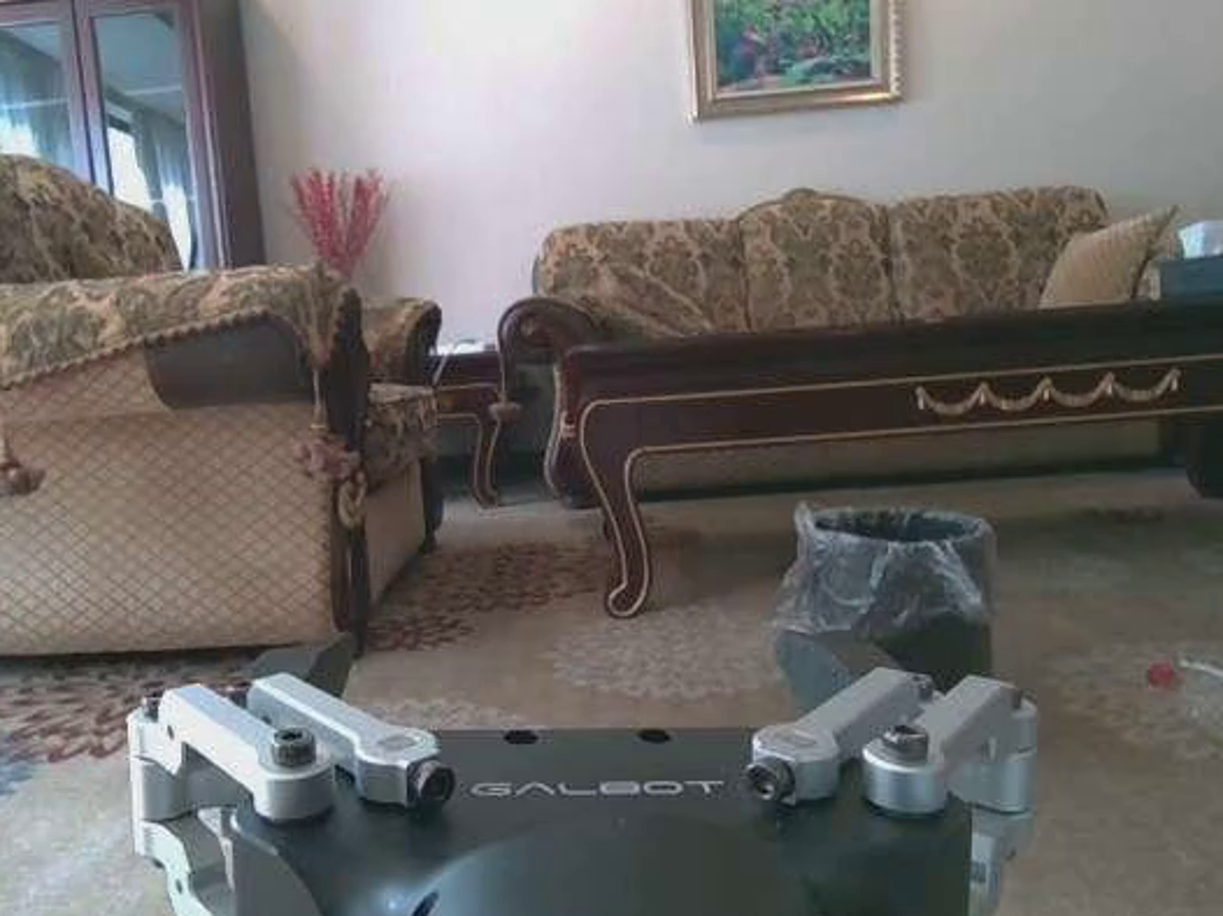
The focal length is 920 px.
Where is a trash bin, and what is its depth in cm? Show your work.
Position in the image: (884, 577)
Edge pixels: (781, 592), (992, 602)
Size in the image = sqrt((992 - 781)^2 + (602 - 592)^2) = 211 px
Physical size: about 23.2 cm
Depth = focal length * physical size / size in the image = 920 * 23.2 / 211 = 101.2 cm
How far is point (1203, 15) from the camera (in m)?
3.384
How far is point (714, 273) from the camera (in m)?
3.310
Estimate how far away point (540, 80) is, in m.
3.583
